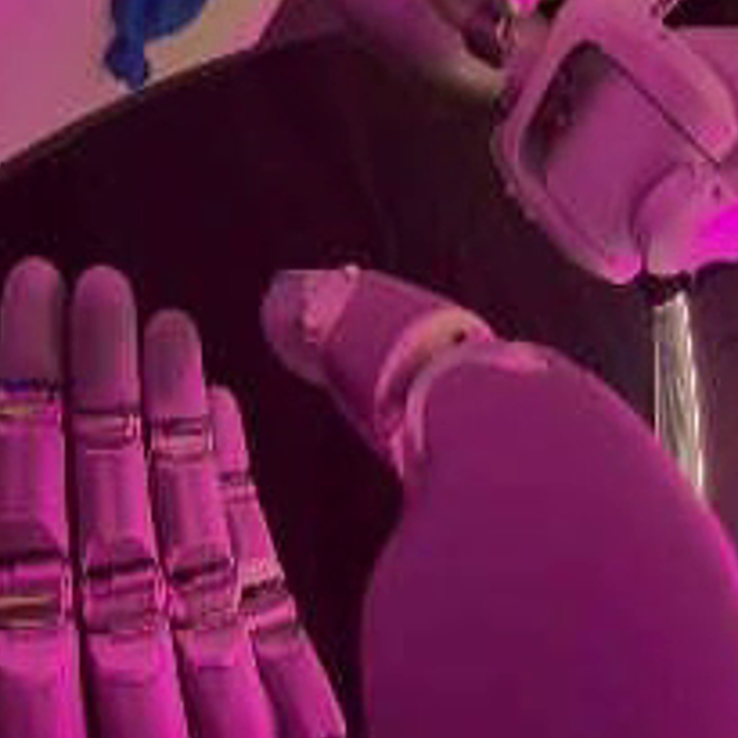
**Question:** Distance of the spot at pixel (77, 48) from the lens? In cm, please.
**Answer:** 20.0 centimeters.

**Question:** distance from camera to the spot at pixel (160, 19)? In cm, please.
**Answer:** 21.3 centimeters.

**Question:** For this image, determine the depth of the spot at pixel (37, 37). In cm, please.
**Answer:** 17.0 centimeters.

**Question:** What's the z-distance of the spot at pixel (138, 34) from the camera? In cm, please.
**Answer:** 21.6 centimeters.

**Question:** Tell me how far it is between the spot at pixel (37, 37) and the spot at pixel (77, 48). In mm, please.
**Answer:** 31 millimeters.

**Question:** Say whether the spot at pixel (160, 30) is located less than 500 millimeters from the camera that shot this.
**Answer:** Yes.

